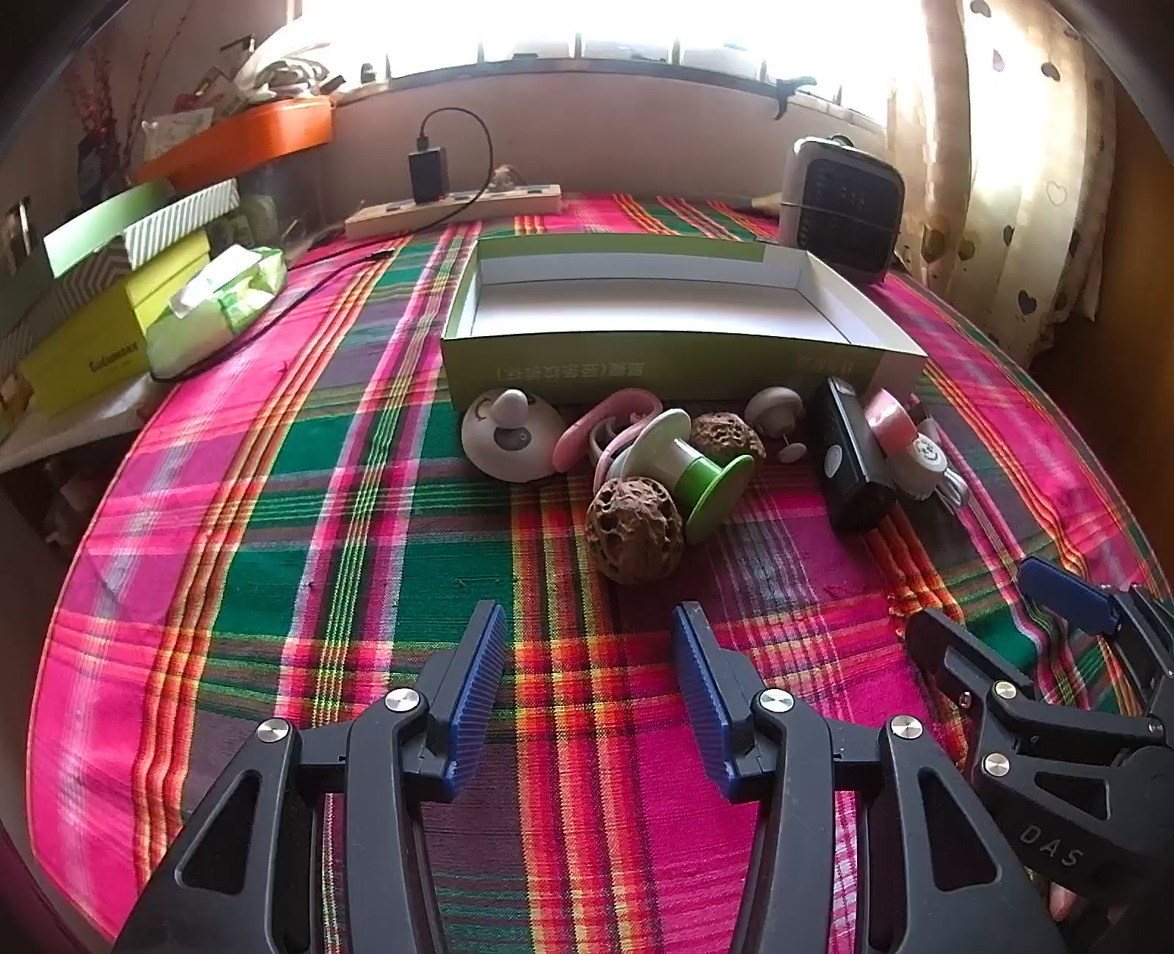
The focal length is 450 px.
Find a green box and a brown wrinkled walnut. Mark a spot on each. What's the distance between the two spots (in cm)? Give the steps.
Green box: at (601, 306), depth ≈ 25.5 cm
Brown wrinkled walnut: at (633, 531), depth ≈ 11.8 cm
Offset in the image plane ≈ 12.3 cm
Depth offset = 25.5 − 11.8 = 13.7 cm
Distance = √(offset in the image plane² + depth offset²) = √(12.3² + 13.7²) = 18.4 cm
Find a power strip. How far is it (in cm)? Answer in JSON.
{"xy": [527, 200], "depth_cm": 41.5}
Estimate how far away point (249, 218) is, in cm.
36.2
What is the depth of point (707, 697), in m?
0.082
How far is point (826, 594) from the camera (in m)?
0.132
